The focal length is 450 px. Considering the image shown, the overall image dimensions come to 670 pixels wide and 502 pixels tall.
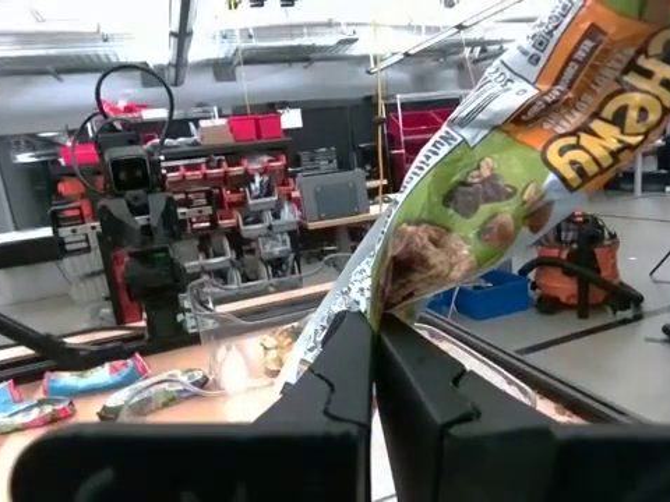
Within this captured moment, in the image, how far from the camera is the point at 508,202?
10.0 cm

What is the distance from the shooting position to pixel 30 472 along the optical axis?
35mm

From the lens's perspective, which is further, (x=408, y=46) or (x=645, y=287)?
(x=408, y=46)

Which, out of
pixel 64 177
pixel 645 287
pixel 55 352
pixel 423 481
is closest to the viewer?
pixel 423 481

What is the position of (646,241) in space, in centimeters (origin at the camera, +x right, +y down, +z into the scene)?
(266.3, -7.7, 386.1)

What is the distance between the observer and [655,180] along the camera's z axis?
5.242 metres

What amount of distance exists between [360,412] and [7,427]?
0.590 m

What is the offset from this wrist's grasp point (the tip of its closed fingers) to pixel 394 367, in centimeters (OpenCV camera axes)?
(0.2, 0.2, -2.8)

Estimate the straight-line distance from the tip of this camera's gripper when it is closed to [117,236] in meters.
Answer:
0.453

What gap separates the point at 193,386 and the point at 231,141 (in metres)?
1.782

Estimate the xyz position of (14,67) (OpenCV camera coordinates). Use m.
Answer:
(-3.012, -1.724, 4.154)

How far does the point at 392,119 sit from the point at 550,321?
87.17 inches

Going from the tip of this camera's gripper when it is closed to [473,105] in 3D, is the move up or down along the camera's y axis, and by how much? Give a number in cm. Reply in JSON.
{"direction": "up", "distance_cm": 5.2}

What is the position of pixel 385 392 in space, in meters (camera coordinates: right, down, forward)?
(0.010, 0.028, 0.088)

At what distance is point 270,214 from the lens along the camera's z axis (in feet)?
7.255

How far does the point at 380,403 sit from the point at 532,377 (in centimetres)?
44.0

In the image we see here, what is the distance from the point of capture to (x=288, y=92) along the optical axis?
15.427 ft

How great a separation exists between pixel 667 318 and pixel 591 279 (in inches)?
17.49

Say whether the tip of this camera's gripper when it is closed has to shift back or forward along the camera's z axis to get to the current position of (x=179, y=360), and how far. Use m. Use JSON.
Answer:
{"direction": "forward", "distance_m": 0.525}

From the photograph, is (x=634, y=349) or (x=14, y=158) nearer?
(x=634, y=349)

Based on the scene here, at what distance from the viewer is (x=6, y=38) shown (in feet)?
12.860

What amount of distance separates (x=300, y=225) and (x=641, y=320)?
1.928 m

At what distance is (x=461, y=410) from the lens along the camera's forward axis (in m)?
0.061

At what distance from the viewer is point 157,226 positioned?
0.500 metres

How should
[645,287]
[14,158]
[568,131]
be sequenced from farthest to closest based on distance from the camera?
[14,158], [645,287], [568,131]

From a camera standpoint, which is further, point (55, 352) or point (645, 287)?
point (645, 287)

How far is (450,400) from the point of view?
0.210ft
